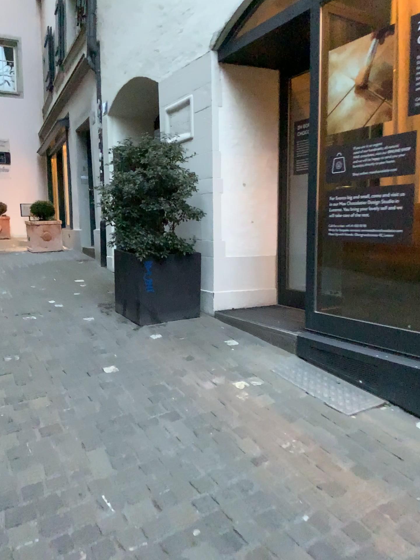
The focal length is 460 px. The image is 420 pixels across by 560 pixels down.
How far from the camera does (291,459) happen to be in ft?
6.88

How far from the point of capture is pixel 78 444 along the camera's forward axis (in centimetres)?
219

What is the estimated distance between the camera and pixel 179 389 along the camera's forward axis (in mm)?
2767

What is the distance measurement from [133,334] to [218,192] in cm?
150

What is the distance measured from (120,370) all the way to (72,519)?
4.37 feet

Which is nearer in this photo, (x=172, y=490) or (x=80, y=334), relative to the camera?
(x=172, y=490)

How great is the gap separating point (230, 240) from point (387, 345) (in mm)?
1947

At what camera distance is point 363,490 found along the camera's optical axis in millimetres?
1905

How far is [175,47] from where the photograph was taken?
14.6 feet

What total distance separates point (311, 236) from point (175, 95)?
228 centimetres

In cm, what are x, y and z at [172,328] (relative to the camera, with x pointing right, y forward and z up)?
(-31, 390, -40)

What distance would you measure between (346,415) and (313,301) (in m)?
0.96

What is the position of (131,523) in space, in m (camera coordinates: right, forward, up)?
(-0.29, 1.72, -0.89)

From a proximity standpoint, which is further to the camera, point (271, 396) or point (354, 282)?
point (354, 282)

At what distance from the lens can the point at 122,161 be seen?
388 cm

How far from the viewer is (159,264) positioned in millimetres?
3988

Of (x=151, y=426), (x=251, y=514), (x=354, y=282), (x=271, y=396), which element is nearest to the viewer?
(x=251, y=514)

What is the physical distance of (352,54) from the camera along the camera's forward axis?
285 centimetres

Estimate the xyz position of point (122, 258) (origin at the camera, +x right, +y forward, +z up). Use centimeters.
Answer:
(-80, 422, 20)

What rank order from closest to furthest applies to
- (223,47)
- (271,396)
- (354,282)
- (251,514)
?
(251,514), (271,396), (354,282), (223,47)

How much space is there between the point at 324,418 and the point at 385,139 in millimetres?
1596

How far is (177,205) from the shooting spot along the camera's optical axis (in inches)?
153

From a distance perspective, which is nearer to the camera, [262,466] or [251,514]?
[251,514]
